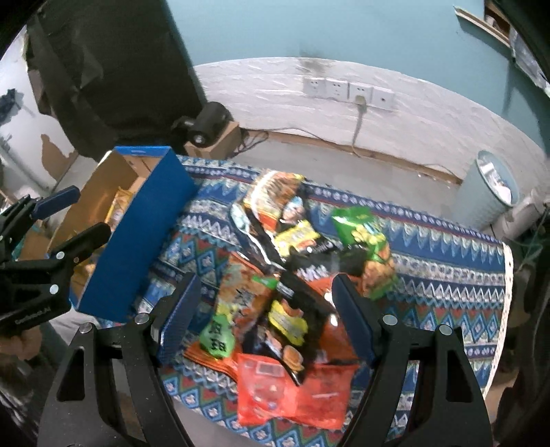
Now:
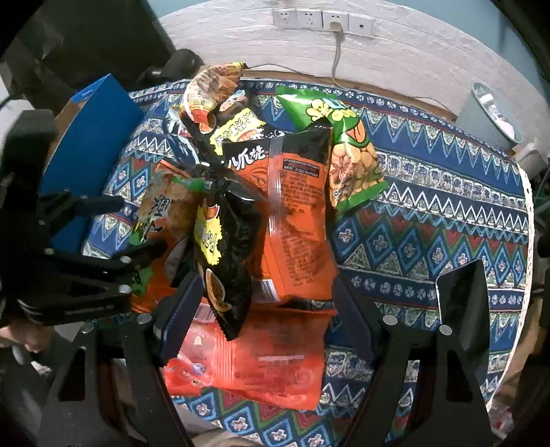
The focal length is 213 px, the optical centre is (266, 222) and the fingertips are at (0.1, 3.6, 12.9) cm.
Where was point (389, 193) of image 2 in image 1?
[398, 285]
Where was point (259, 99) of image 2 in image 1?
[308, 203]
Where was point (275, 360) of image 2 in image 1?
[321, 397]
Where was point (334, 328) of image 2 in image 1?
[355, 375]
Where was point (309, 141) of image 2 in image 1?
[354, 262]
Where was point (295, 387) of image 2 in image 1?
[330, 413]
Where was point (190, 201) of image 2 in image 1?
[266, 295]
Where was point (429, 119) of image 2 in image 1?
[435, 223]
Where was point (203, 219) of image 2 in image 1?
[284, 314]
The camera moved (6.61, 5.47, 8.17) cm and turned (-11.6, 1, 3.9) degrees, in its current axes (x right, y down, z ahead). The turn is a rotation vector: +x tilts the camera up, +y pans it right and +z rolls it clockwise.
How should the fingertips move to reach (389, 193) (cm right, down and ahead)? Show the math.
Same point in image 1: (398, 285)
Lens distortion: too large to triangulate
Estimated depth ≈ 19.1 cm
Right of the camera ≈ 12.7 cm
Down from the camera ≈ -3.0 cm
Offset = (right, down, depth) - fingertips = (12.7, -3.0, 19.1) - (0.1, 3.6, 12.9) = (12.6, -6.6, 6.2) cm
Between the fingers? no
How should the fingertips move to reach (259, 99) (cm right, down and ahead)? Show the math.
Same point in image 1: (308, 203)
Lens distortion: too large to triangulate
Estimated depth ≈ 23.7 cm
Right of the camera ≈ -0.9 cm
Down from the camera ≈ -15.5 cm
Offset = (right, down, depth) - fingertips = (-0.9, -15.5, 23.7) - (0.1, 3.6, 12.9) = (-1.0, -19.1, 10.8) cm
Between the fingers? no
